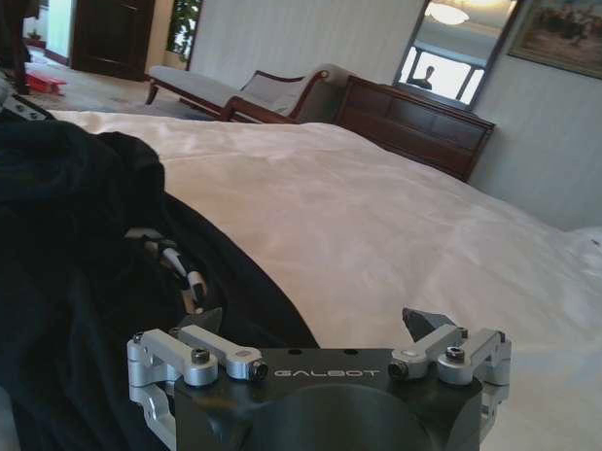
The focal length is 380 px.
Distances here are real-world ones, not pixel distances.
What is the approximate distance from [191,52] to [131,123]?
409.3 cm

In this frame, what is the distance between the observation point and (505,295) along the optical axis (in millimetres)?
530

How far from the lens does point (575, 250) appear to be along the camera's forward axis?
0.975 m

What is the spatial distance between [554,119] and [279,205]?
3106 millimetres

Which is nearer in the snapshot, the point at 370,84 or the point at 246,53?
the point at 370,84

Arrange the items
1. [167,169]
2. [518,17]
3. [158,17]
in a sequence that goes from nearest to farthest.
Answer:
[167,169] → [518,17] → [158,17]

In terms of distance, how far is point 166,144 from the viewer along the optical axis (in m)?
0.642

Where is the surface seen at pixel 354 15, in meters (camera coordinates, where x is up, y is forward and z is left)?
(1.867, 3.375, -0.472)

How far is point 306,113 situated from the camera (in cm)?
308.9

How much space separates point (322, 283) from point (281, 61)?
3.790 metres

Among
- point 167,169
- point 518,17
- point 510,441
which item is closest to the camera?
point 510,441

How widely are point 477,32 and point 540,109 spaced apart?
0.762 meters

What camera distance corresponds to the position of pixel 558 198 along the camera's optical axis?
9.662ft

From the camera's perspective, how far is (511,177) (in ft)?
10.066

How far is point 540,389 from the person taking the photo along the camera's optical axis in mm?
365

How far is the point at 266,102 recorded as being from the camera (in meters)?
3.587

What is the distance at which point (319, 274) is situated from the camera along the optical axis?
42.4cm

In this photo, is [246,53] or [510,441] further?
[246,53]

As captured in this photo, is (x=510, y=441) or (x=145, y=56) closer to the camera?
(x=510, y=441)

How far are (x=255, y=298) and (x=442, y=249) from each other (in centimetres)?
40.1

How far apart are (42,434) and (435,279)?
0.450 meters

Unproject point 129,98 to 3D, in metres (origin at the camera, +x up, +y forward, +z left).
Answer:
(1.255, 3.723, 1.691)

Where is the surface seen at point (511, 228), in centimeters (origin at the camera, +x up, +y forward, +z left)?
(-0.8, 85.2, -46.8)
